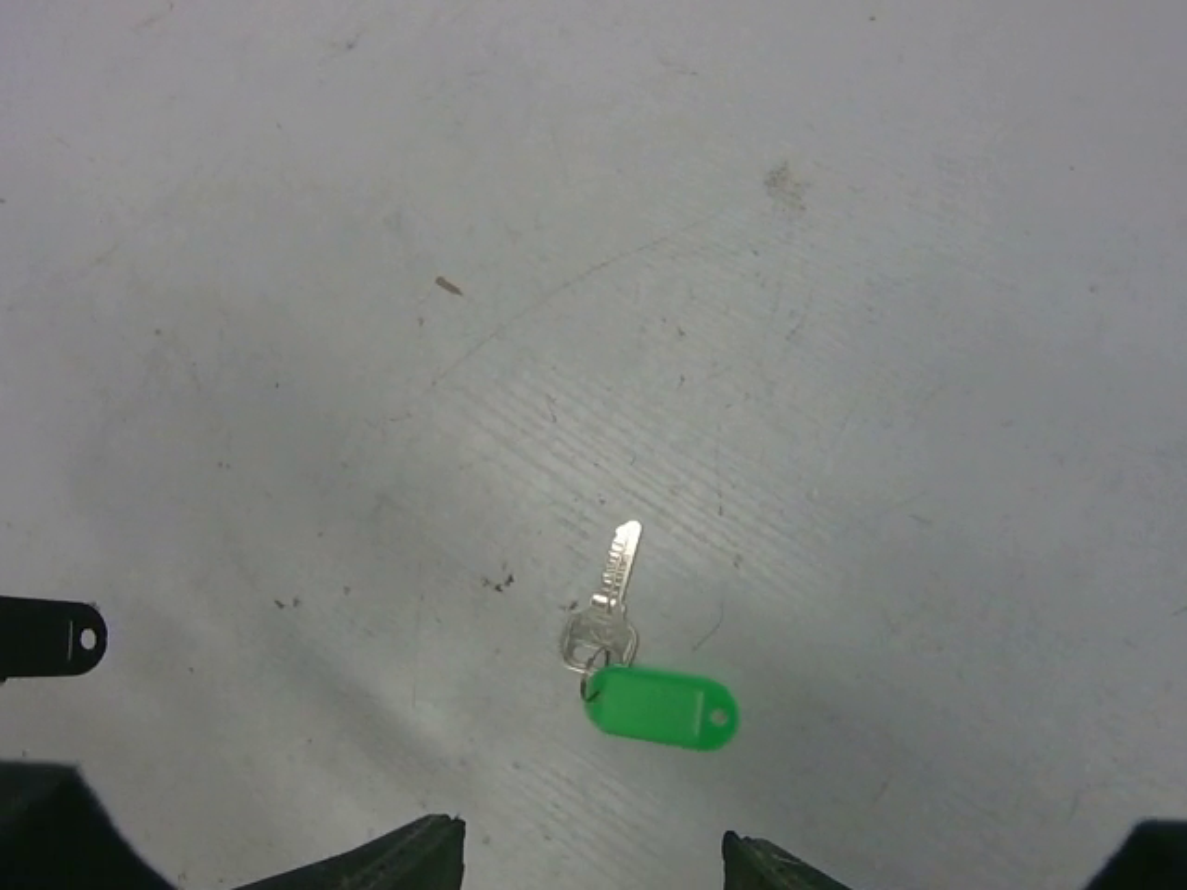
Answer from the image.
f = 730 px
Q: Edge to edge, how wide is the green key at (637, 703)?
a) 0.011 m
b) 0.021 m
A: b)
